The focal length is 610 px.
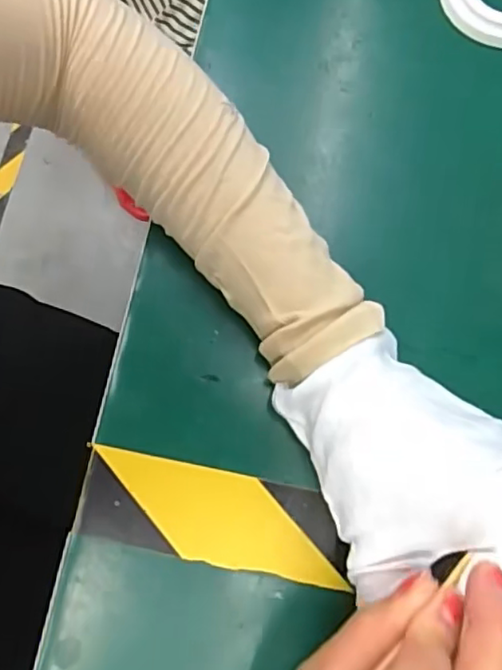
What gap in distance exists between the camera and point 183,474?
0.295 m

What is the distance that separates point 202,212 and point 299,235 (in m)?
0.044

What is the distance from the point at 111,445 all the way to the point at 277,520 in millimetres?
84

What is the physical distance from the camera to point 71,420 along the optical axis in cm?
50.5

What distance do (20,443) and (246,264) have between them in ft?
1.055

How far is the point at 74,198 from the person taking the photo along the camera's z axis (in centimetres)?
111.7

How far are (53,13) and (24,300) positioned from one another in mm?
307

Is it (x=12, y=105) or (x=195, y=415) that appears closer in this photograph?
(x=12, y=105)

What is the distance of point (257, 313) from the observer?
0.858 ft

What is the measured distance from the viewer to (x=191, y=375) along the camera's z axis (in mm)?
302

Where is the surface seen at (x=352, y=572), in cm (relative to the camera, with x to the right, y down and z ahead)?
(3.9, 8.8, 25.1)

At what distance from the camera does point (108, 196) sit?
110.2 cm

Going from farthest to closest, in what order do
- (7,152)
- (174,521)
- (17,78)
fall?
1. (7,152)
2. (174,521)
3. (17,78)

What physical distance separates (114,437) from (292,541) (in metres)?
0.094

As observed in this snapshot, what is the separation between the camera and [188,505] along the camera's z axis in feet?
0.961

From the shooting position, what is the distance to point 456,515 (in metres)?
0.227

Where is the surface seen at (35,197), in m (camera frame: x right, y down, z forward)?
(-0.412, -0.265, 1.127)

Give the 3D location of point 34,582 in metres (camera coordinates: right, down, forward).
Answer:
(-0.158, 0.175, 0.479)

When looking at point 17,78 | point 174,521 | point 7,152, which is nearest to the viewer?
point 17,78

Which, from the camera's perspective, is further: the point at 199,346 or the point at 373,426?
the point at 199,346

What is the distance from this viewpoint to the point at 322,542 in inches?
11.50

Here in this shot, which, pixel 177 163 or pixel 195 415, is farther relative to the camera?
pixel 195 415

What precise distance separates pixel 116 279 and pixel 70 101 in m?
0.914
